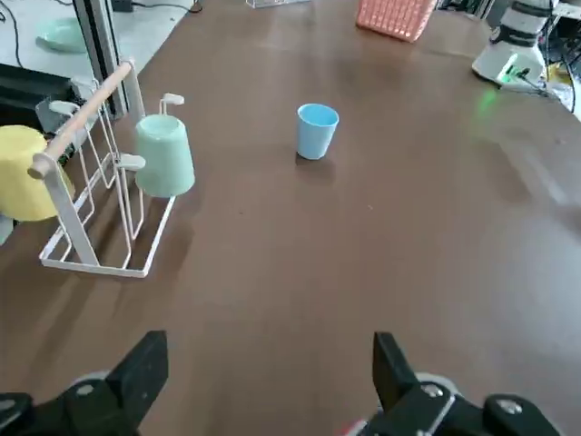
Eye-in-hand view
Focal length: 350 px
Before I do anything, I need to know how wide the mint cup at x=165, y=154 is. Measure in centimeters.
5.8
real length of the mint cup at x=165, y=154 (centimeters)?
10.2
